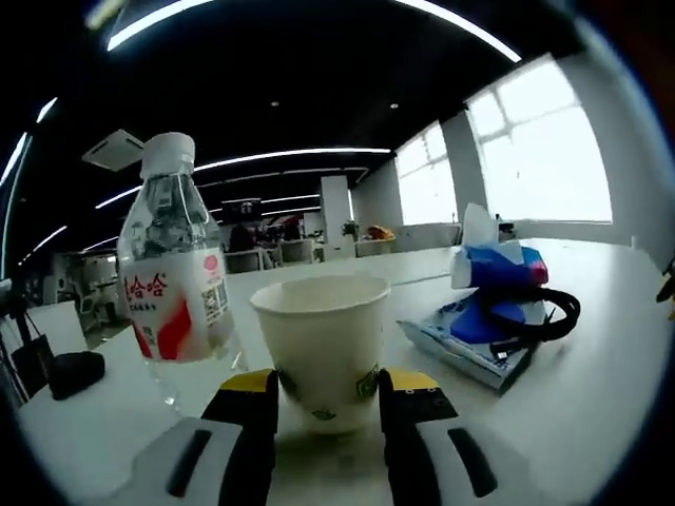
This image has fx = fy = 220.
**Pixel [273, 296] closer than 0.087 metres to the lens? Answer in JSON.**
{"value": false}

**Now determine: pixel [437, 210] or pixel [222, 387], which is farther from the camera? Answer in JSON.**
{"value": "pixel [437, 210]"}

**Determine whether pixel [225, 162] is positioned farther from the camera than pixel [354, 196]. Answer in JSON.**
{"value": false}

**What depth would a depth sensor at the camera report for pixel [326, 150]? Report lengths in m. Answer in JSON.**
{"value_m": 4.02}

